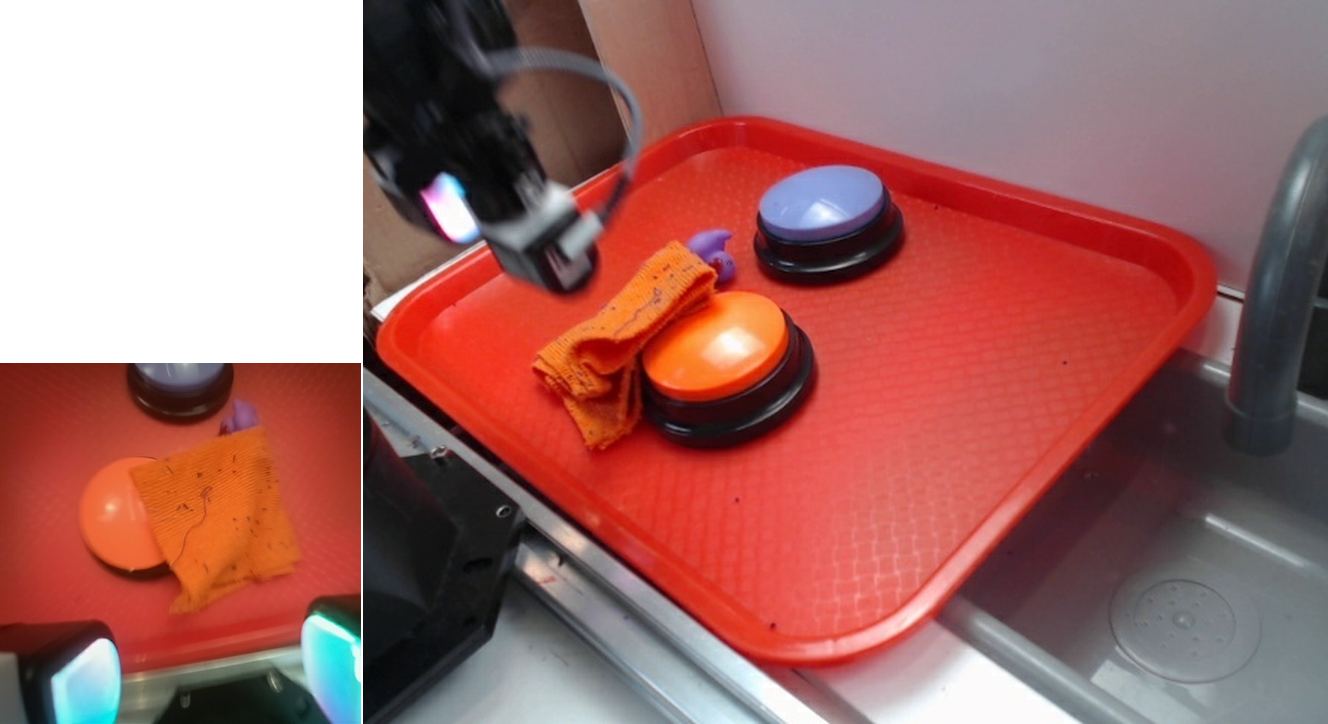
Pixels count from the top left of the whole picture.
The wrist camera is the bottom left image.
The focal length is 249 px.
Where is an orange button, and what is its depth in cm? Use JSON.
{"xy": [113, 522], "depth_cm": 15.2}
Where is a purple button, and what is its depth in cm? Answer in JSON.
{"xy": [179, 381], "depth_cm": 18.0}
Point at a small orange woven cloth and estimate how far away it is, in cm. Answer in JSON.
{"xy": [218, 516], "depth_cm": 15.1}
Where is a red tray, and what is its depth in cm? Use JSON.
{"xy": [46, 437], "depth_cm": 18.9}
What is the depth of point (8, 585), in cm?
17.1
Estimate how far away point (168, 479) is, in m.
0.136
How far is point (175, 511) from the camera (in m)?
0.140
